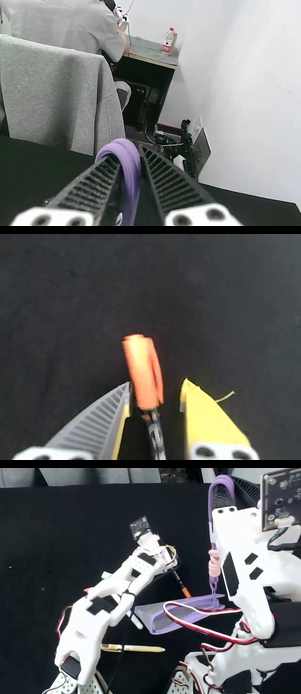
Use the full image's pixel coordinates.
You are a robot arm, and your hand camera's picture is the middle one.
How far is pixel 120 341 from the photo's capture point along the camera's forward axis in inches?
6.61

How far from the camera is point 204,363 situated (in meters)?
0.20

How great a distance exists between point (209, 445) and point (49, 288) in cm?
14.0

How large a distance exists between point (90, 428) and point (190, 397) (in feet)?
0.19

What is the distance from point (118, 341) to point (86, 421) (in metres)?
0.08

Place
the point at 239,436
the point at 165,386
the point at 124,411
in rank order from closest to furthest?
the point at 239,436 < the point at 124,411 < the point at 165,386

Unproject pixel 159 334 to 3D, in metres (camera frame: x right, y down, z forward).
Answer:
(0.009, -0.012, 0.183)

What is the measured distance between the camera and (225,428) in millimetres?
91

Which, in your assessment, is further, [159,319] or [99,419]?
[159,319]

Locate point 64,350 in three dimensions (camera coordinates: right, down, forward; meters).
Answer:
(-0.060, 0.001, 0.150)

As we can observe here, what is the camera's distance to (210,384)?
198 millimetres

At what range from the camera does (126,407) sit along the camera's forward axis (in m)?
0.12

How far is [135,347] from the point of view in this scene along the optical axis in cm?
13.0

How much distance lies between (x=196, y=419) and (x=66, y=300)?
119mm

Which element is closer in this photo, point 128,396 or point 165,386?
point 128,396

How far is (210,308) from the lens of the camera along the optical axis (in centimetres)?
21.0

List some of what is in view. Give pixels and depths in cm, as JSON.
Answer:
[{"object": "orange marker", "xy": [142, 368], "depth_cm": 13.0}]

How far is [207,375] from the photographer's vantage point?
19.8 cm
